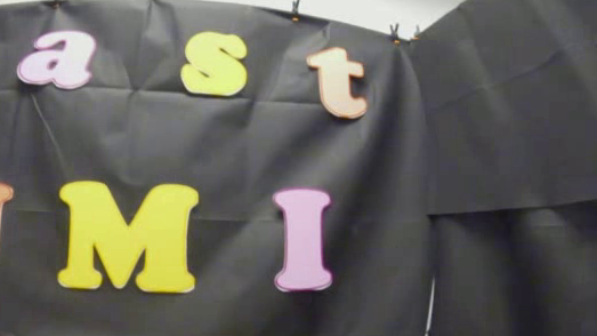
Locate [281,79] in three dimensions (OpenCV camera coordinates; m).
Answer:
(-0.040, -0.303, 1.071)

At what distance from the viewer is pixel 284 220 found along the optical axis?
96.1cm

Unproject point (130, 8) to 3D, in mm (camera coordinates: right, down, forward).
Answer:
(-474, -600, 965)

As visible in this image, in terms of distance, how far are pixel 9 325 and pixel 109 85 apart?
79.3 centimetres

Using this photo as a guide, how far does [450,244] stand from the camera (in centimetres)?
98.3

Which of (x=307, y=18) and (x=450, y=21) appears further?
(x=307, y=18)

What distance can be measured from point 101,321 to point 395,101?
3.688ft

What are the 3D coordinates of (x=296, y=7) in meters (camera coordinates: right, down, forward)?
(0.026, -0.639, 1.162)

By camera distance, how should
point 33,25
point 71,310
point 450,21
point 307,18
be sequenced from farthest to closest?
point 307,18
point 450,21
point 33,25
point 71,310

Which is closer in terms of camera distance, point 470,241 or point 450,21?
point 470,241

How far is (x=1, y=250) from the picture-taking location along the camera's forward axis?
682 millimetres

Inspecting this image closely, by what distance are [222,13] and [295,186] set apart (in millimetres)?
671

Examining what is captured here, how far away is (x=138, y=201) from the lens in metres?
0.85

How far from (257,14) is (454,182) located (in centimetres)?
83.9

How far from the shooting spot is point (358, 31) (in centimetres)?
121.0

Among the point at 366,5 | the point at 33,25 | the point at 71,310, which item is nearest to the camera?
the point at 71,310

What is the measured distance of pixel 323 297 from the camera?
961mm

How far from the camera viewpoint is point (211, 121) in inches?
37.98

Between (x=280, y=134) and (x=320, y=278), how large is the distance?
18.12 inches

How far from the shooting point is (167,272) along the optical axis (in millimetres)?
833

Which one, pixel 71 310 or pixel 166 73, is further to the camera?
pixel 166 73

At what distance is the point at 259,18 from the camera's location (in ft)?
3.65

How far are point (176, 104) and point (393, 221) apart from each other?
707 millimetres
